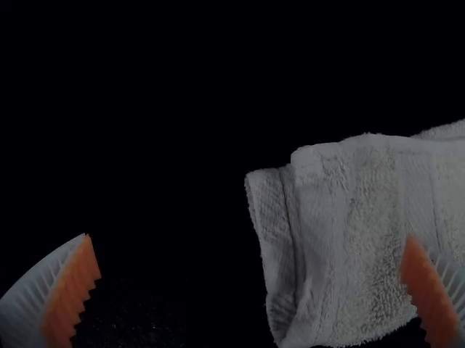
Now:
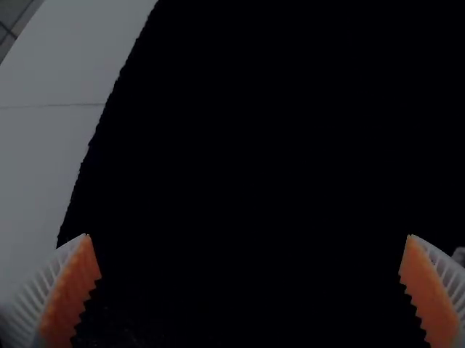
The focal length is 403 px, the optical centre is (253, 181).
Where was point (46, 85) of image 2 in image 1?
out of view
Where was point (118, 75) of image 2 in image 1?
out of view
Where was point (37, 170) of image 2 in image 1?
out of view
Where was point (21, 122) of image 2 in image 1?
out of view
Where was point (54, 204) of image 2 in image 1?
out of view
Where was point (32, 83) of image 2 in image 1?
out of view
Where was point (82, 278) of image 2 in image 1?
on the gripper
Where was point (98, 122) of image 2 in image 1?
out of view
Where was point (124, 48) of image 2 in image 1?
out of view
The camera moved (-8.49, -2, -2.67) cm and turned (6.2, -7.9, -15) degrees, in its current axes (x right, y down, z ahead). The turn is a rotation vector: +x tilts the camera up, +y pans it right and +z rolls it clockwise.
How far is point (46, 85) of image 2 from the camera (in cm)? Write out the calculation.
Same point in image 1: out of view, so can't triangulate
Depth by eye ≈ 34.1 cm
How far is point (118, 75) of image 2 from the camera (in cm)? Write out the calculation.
Same point in image 1: out of view, so can't triangulate
Depth by eye ≈ 32.5 cm
